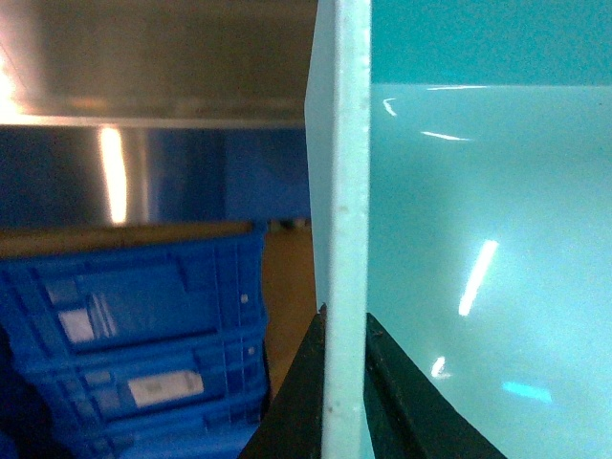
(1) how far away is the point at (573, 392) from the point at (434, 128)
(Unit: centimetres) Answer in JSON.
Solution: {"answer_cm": 12.2}
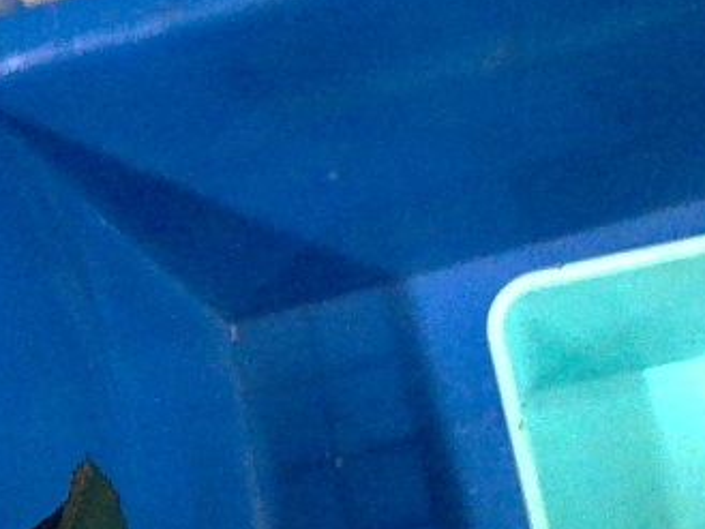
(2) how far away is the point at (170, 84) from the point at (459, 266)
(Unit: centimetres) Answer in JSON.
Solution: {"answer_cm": 15.3}
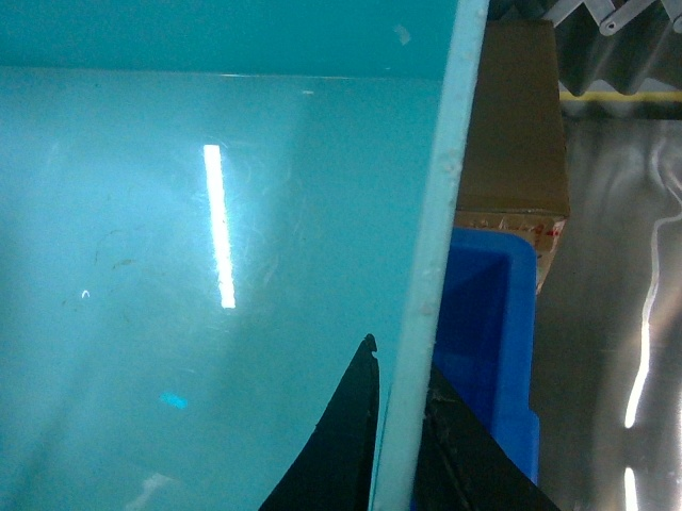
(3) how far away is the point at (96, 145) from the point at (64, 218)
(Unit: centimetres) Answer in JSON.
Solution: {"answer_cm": 3.6}
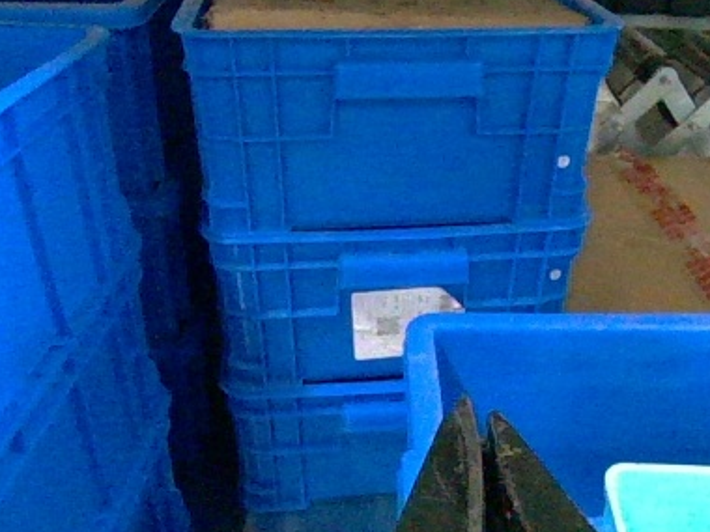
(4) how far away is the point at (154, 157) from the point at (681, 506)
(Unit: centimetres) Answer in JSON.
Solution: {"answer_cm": 46.6}
